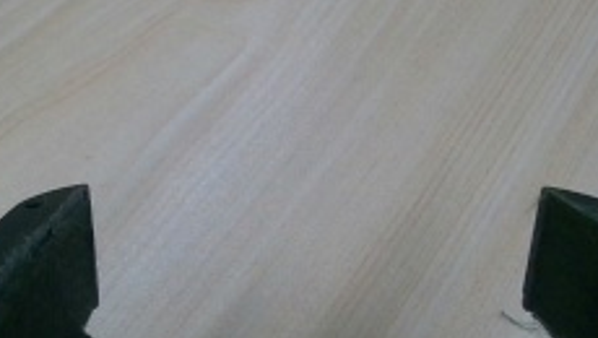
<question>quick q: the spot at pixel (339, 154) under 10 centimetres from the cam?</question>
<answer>no</answer>
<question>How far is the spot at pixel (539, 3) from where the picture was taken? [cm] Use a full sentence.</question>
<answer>The depth of the spot at pixel (539, 3) is 20.4 centimetres.</answer>
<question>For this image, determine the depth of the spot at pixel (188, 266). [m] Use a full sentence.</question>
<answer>The estimated depth of the spot at pixel (188, 266) from the camera is 0.145 metres.</answer>
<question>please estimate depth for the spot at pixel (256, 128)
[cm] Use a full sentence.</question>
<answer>The spot at pixel (256, 128) is at a depth of 16.8 centimetres.</answer>
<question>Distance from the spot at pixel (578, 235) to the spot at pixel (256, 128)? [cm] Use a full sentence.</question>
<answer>The Euclidean distance from the spot at pixel (256, 128) to the spot at pixel (578, 235) measures 10.0 centimetres.</answer>
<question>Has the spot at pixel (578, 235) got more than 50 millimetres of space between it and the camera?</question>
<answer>yes</answer>
